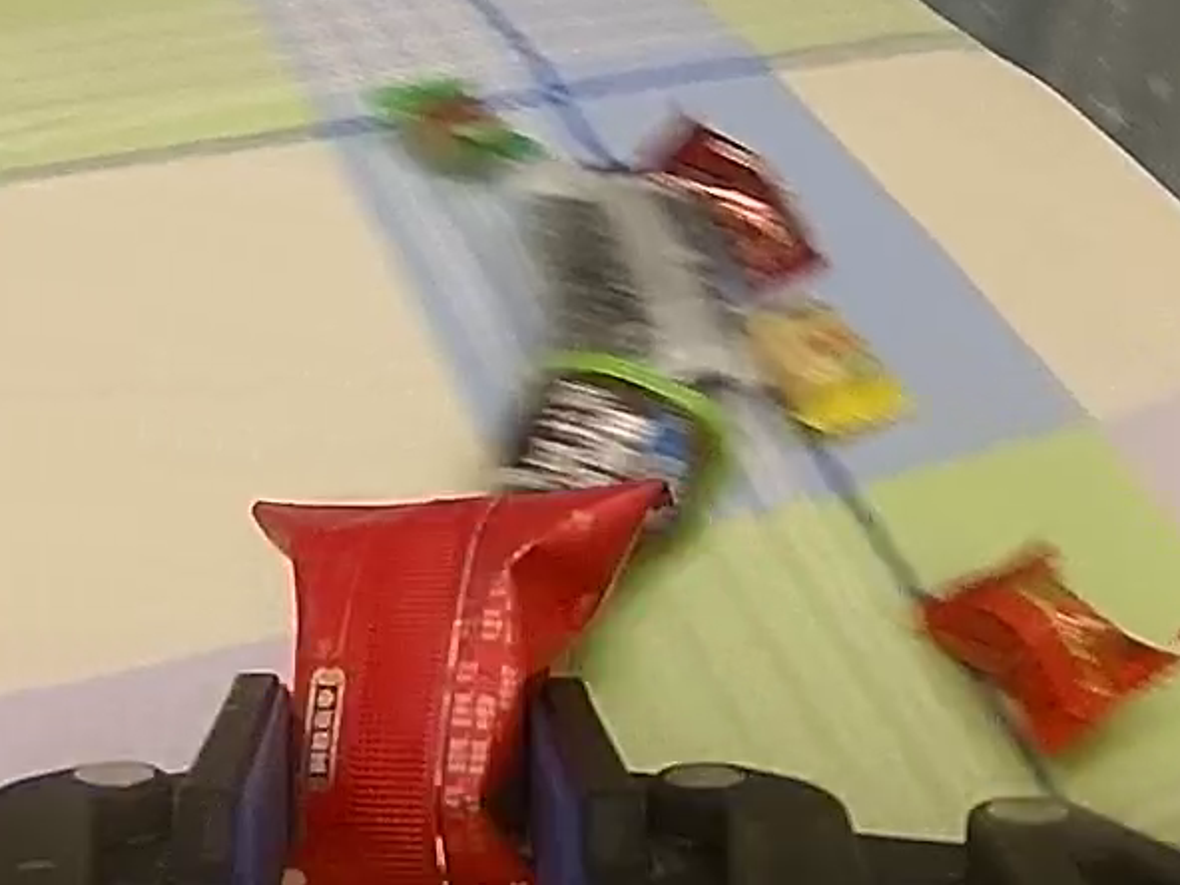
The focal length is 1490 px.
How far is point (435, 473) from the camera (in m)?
0.312
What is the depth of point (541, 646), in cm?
15.0
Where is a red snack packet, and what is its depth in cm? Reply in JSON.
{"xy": [437, 612], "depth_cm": 15.1}
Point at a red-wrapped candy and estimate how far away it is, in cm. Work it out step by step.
Pixel: (704, 162)
Edge pixels: (668, 129), (804, 275)
Apparent size = √((804 − 668)² + (275 − 129)²) = 200 px
Real size ≈ 5.0 cm
Distance = focal length × real size / apparent size = 1490 × 5.0 / 200 = 37.2 cm
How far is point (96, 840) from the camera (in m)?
0.095
